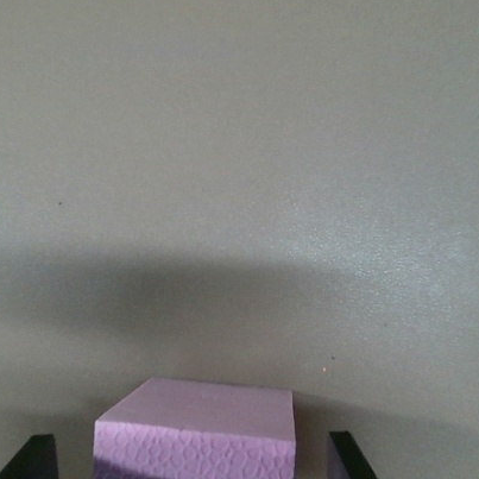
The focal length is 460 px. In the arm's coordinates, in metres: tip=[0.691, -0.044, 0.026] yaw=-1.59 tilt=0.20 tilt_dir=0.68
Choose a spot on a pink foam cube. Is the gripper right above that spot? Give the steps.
Pink foam cube: at (195, 466)
Going straight down, the gripper lands at: (193, 439)
Gap right in the picture ≈ 0.006 m
Gap up in the picture ≈ 0.001 m
Picture right, in the arm's axes = (cos(yaw), sin(yaw)) = (cos(-1.59), sin(-1.59)) = (-0.019, -1.000)
Picture up, in the arm's axes = (-sin(yaw), cos(yaw)) = (1.000, -0.019)
Move = gap right * picture right + gap up * picture up = 0.006 * (-0.019, -1.000) + 0.001 * (1.000, -0.019) = (0.001, -0.006) m
New position = tip + move = (0.691, -0.044) + (0.001, -0.006) = (0.692, -0.050) m
Distance to move = sqrt(0.001^2 + (-0.006)^2) = 0.006 m
Lined up (within 0.02 m)? 0.006 < 0.02, so yes
